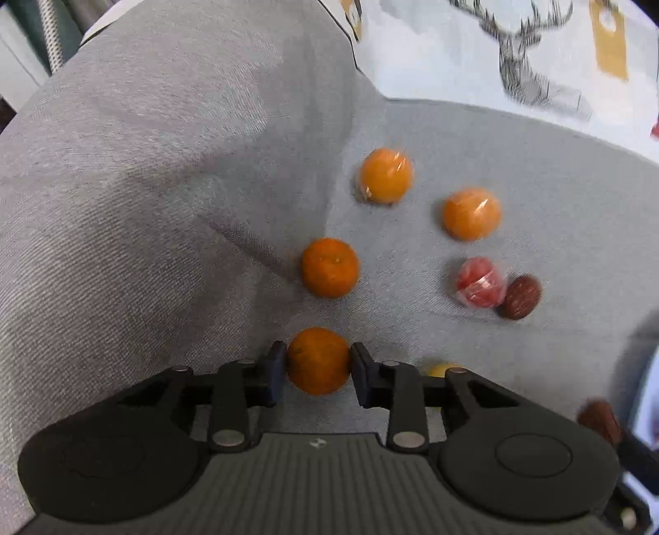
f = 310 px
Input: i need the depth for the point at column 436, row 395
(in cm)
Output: Approximately 9.0 cm.
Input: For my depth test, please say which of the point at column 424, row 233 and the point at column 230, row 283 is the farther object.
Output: The point at column 424, row 233.
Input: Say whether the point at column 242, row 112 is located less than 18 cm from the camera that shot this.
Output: Yes.
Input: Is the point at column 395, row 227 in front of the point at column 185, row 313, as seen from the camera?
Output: No.
